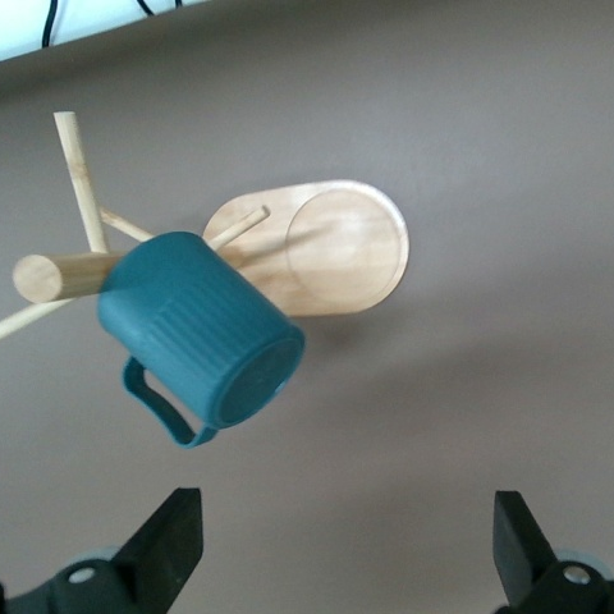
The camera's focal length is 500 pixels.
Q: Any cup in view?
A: yep
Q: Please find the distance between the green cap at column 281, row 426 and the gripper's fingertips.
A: I can't see the green cap here.
